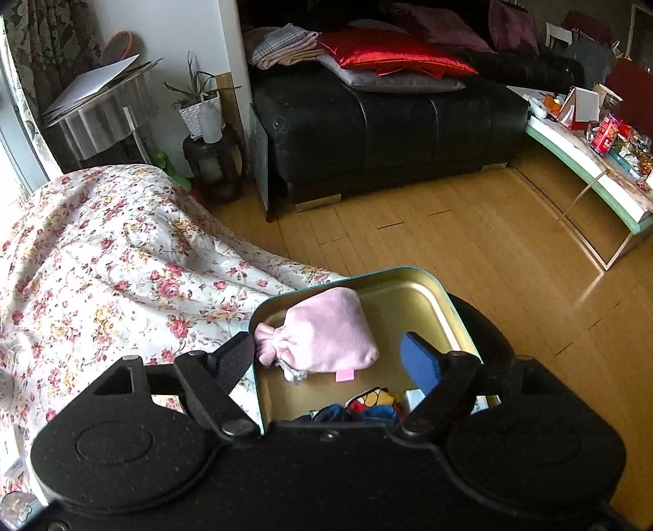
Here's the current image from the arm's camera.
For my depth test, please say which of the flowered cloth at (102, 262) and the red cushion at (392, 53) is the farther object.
The red cushion is further.
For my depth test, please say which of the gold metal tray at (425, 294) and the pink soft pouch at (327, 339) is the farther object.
The gold metal tray is further.
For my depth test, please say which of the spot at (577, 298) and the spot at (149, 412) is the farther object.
The spot at (577, 298) is further.
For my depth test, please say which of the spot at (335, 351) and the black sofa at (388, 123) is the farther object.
The black sofa at (388, 123) is further.
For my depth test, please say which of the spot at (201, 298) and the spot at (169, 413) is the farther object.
The spot at (201, 298) is further.
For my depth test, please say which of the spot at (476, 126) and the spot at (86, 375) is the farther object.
The spot at (476, 126) is further.
